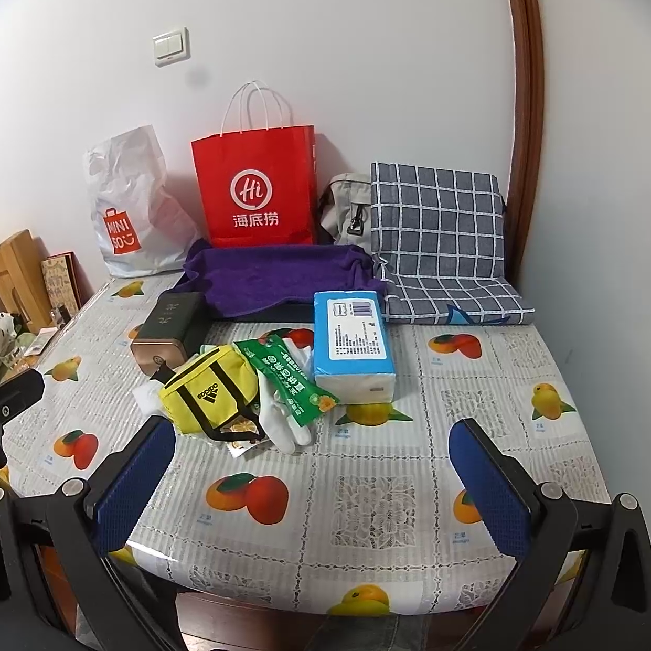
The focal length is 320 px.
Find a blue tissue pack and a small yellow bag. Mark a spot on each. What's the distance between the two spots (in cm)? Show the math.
Blue tissue pack: pixel (353, 366), depth ≈ 34.6 cm
Small yellow bag: pixel (214, 390), depth ≈ 34.0 cm
Gap in the image plane ≈ 15.5 cm
Depth gap = 34.6 − 34.0 = 0.6 cm
Total distance = √(gap in the image plane² + depth gap²) = √(15.5² + 0.6²) = 15.5 cm
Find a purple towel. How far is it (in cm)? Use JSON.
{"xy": [240, 280], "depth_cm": 60.4}
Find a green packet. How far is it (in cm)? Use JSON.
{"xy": [307, 401], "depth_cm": 31.6}
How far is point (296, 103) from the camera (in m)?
0.57
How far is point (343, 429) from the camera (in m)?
0.34
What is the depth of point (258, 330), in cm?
48.9
